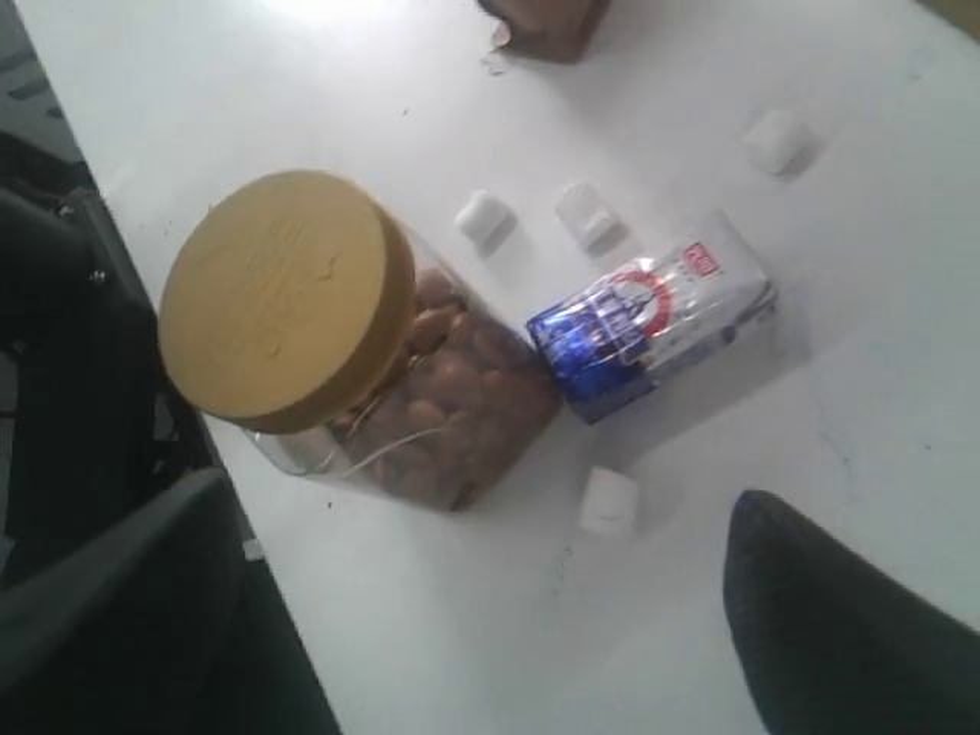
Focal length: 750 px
the marshmallow L/R of the gripper: right
fingers to the jar forward along the gripper's axis: 132mm
the jar lateral offset from the jaws: left by 57mm
